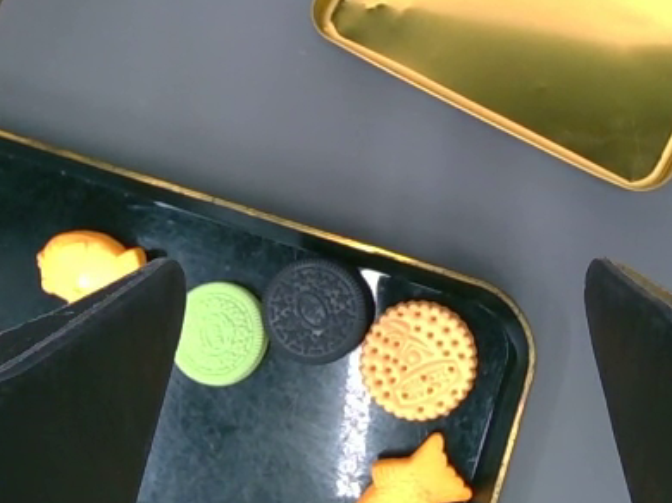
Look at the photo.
- Coming at the green disc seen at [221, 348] from the same side as the round orange cookie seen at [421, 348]: is that the right or left in the camera image?
- right
- If you stood opposite the camera facing the lens, which side is the green disc on, right or left?
- right
